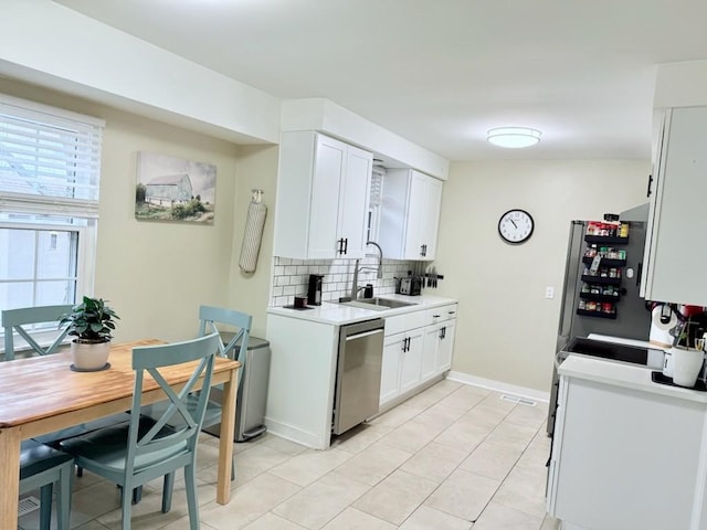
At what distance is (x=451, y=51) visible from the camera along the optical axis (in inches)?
92.0

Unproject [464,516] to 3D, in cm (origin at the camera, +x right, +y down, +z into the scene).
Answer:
(61, 139, 262)

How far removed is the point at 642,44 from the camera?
211 cm

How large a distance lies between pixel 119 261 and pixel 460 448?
2673 mm

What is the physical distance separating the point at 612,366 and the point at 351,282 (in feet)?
7.93

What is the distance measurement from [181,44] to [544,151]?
10.6 feet

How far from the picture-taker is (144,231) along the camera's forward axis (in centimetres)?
306

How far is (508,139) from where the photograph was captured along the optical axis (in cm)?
364

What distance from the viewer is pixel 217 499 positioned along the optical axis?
2.56 m

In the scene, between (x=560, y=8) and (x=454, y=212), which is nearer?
(x=560, y=8)

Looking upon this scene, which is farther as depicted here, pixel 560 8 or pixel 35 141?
pixel 35 141

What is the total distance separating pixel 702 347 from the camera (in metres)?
2.49

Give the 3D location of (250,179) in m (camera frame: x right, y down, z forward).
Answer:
(-0.79, -0.66, 3.64)

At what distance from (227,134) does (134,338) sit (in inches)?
58.8

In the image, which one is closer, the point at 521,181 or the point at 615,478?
the point at 615,478

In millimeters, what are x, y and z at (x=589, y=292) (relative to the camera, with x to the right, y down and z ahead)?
(1859, 213, 3746)

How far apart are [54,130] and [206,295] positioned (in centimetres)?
147

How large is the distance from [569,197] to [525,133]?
136 centimetres

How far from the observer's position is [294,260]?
3.76 metres

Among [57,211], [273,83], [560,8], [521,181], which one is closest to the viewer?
[560,8]

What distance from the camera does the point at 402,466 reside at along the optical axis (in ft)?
10.3

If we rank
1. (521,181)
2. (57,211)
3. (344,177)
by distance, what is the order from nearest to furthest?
1. (57,211)
2. (344,177)
3. (521,181)

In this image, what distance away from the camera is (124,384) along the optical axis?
81.6 inches
